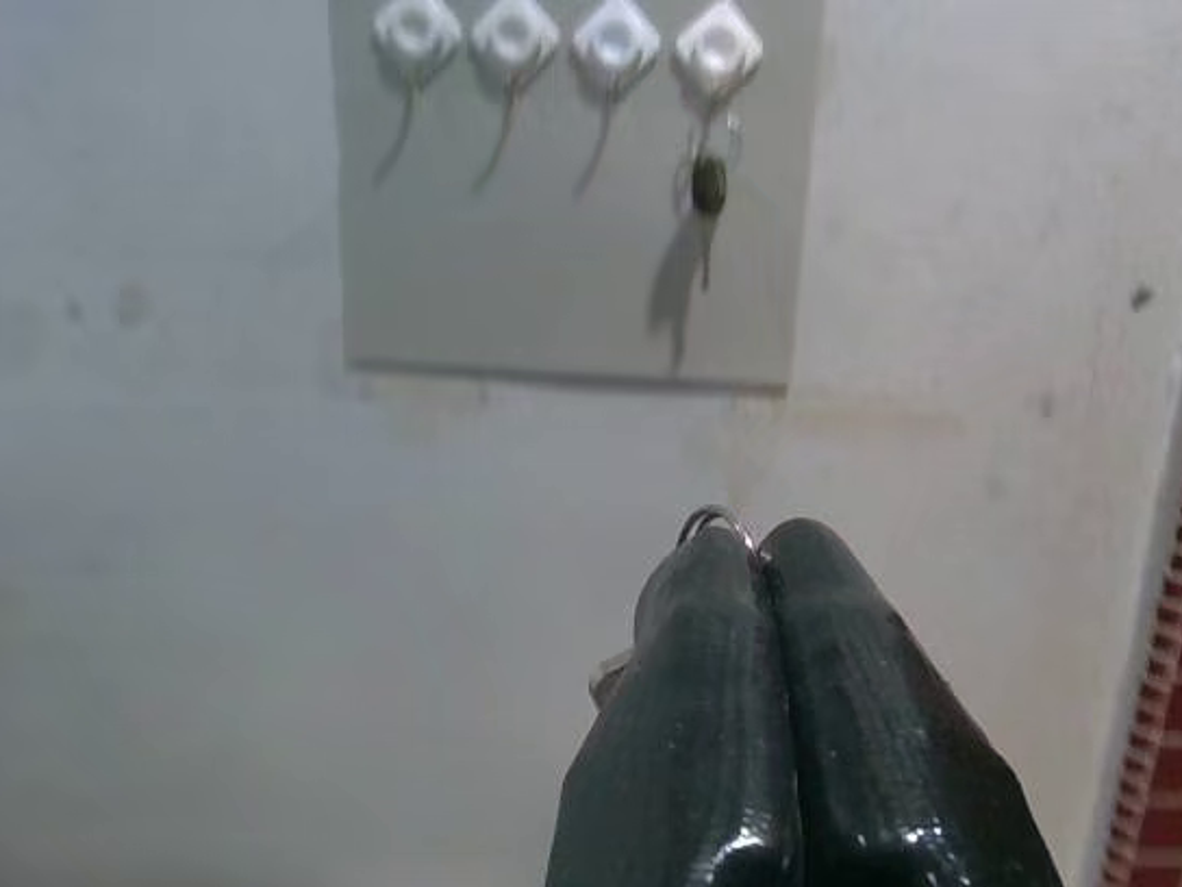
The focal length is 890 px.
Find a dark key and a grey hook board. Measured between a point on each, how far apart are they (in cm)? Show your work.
Dark key: at (709, 190), depth: about 53.2 cm
Grey hook board: at (572, 281), depth: about 55.6 cm
Offset across the image: about 9.8 cm
Depth offset = 55.6 - 53.2 = 2.4 cm
Total distance = sqrt(offset across the image^2 + depth offset^2) = sqrt(9.8^2 + 2.4^2) = 10.1 cm
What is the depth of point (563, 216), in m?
0.55
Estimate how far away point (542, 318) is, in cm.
56.3
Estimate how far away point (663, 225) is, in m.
0.55
